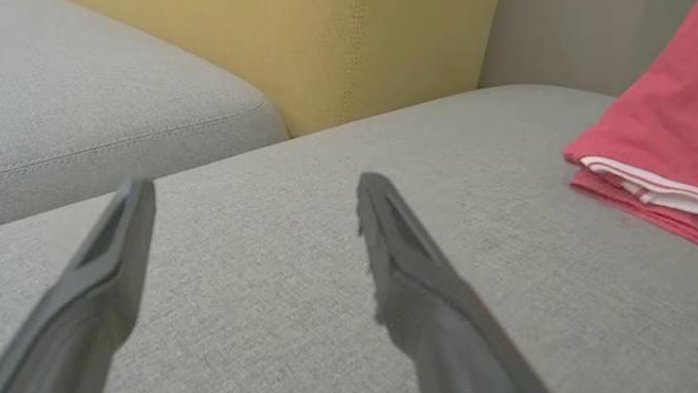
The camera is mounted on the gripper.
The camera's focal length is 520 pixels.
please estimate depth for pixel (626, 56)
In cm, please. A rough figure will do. It's roughly 71cm from the lens.
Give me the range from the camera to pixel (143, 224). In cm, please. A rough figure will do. Looks like 9cm.
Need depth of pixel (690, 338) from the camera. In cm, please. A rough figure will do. Its depth is about 26cm.
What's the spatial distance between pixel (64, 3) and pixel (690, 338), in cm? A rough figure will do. Best guess: 111cm.
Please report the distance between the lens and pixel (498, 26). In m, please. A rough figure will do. It's 0.79m away.
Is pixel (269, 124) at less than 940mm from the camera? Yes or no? yes
